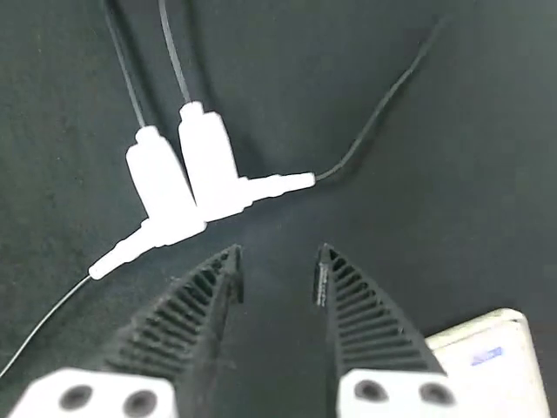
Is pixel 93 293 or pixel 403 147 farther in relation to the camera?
pixel 403 147

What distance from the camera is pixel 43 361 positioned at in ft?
0.657

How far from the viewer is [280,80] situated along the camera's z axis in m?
0.214

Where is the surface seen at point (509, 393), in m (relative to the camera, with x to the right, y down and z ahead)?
(0.139, 0.111, 0.232)

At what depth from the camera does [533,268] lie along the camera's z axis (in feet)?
0.780

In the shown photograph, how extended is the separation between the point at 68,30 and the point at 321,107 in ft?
0.442

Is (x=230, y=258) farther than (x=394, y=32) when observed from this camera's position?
No

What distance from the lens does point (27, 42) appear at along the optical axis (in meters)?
0.196

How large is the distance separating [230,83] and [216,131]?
37 millimetres

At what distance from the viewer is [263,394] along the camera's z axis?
0.218m

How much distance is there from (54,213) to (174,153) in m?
0.070

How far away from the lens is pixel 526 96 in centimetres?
23.4

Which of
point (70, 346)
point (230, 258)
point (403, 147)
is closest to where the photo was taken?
point (230, 258)

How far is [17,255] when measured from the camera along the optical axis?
0.197m

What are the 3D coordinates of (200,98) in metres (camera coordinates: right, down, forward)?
(-0.039, -0.055, 0.208)

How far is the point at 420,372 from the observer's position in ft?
0.267

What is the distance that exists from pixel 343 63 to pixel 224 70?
66 millimetres

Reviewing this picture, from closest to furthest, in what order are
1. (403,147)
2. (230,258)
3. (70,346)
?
(230,258) → (70,346) → (403,147)

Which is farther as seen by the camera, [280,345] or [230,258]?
[280,345]

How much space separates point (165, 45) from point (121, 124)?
4.7 cm

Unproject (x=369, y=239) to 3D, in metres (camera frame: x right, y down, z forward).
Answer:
(0.054, 0.020, 0.224)

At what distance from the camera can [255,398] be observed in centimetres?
21.7

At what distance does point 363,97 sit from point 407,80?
0.028 m
